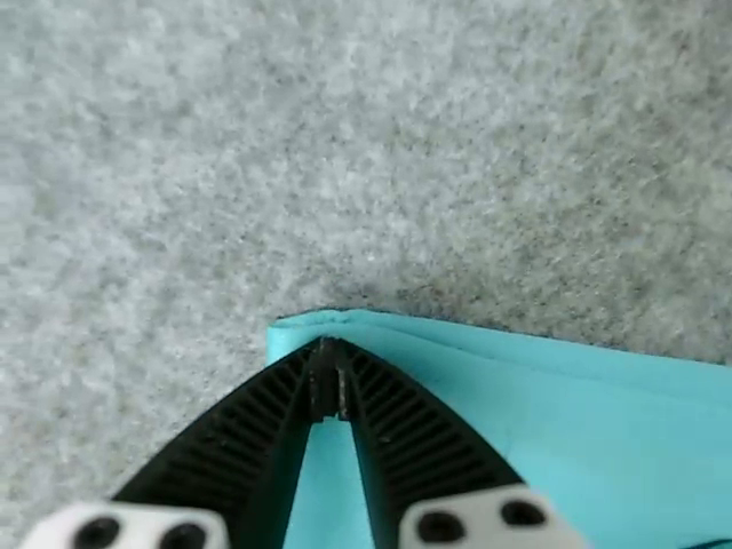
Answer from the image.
> the camera and point (255,79) less than 200 mm apart?
Yep.
> the camera and the teal shirt @ (549,434) less than 300 mm apart?
Yep.
> the camera and point (492,466) less than 110 mm apart?
Yep.
> the camera and point (25,173) less than 130 mm apart?
Yep.
